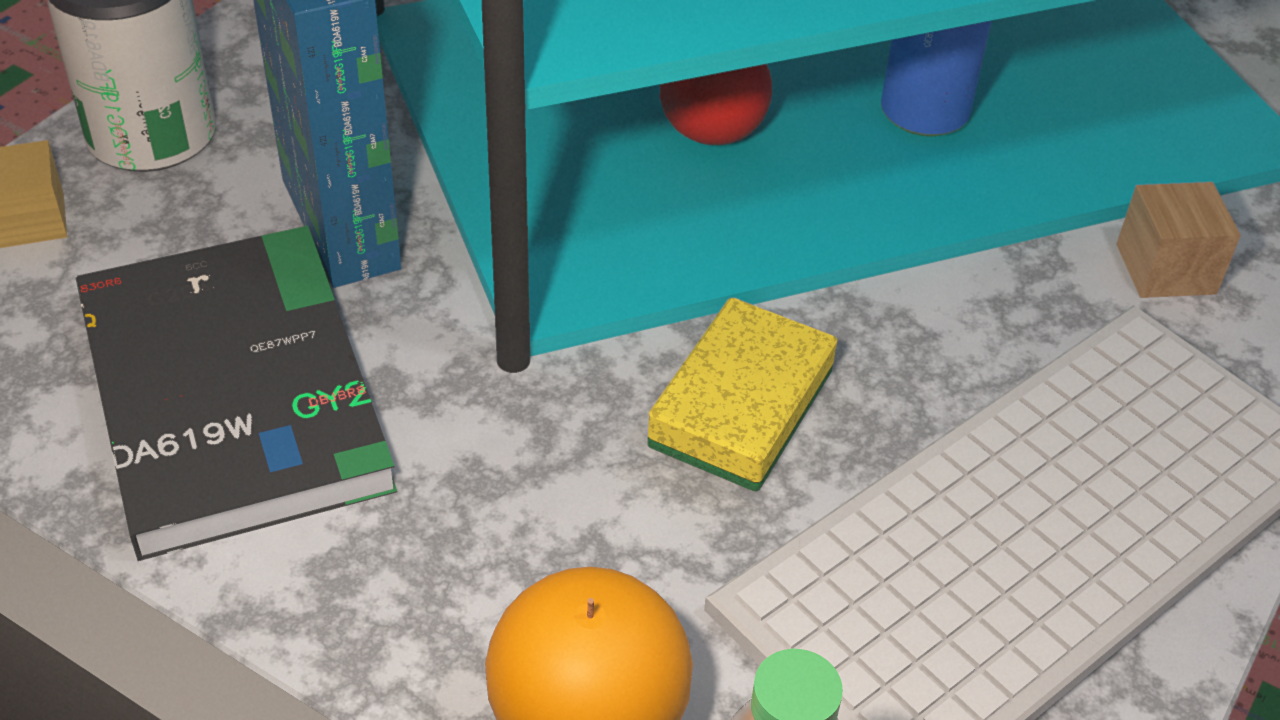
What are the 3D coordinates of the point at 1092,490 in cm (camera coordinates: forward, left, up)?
(76.3, -21.2, -6.1)

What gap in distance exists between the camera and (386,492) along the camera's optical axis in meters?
0.767

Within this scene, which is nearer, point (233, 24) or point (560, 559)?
point (560, 559)

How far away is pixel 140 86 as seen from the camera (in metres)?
0.876

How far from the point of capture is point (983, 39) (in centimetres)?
90.8

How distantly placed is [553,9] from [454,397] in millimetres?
198

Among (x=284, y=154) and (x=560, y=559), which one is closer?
(x=560, y=559)

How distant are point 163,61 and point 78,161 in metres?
0.095

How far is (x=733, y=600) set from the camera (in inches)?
28.18

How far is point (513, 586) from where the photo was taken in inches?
28.89

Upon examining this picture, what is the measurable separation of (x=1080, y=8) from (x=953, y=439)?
1.297ft

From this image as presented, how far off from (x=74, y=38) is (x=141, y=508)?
277 mm

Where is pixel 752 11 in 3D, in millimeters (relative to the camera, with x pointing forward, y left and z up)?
(756, -52, 162)

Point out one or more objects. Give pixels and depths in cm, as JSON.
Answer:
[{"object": "book", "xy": [230, 392], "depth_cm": 78.2}, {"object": "sponge", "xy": [741, 393], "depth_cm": 78.5}]

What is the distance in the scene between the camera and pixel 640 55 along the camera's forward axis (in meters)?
0.730

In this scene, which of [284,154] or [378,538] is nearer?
[378,538]

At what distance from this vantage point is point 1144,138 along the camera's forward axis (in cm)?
95.6

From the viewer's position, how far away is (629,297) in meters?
0.849
